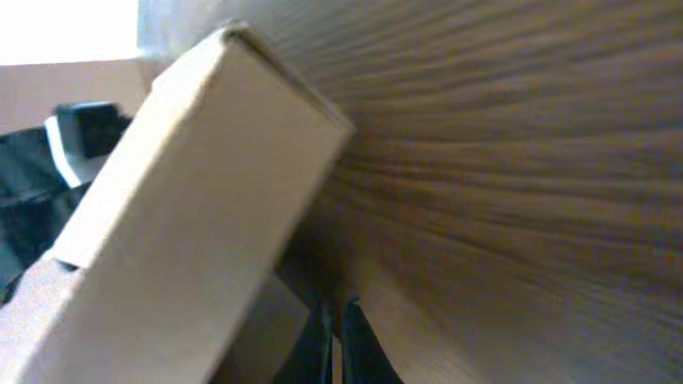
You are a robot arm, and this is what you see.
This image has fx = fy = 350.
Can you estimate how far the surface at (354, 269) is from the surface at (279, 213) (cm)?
5.5 cm.
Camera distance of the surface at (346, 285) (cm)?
14.1 cm.
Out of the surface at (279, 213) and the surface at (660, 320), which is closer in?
The surface at (660, 320).
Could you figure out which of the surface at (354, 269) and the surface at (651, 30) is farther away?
The surface at (354, 269).
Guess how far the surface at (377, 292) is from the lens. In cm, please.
12.1 cm.
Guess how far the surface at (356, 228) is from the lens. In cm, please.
12.3 cm.
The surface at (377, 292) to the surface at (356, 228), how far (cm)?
2.3 cm.
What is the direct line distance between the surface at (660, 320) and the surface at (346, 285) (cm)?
10.2 cm.
